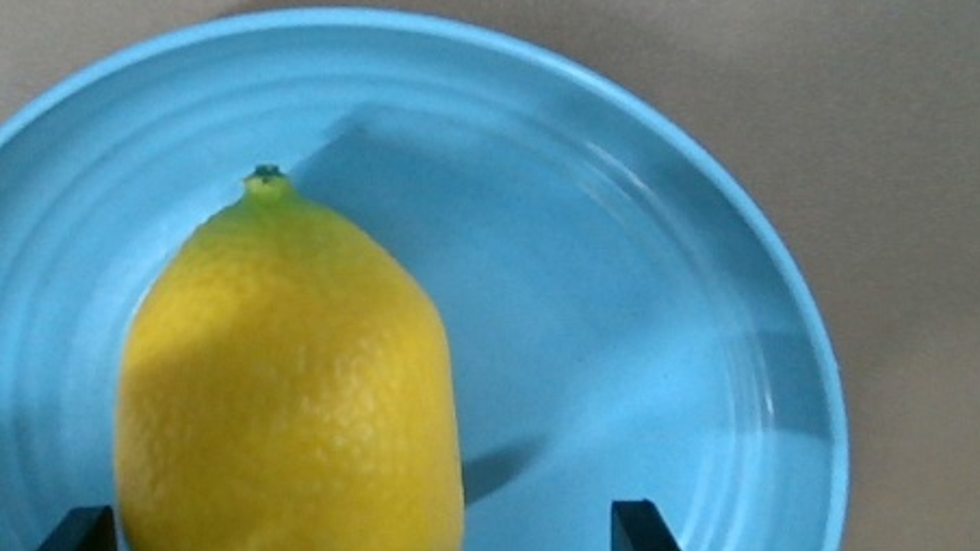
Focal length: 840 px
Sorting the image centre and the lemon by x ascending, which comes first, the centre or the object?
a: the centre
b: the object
b: the object
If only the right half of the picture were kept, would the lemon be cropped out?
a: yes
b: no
a: yes
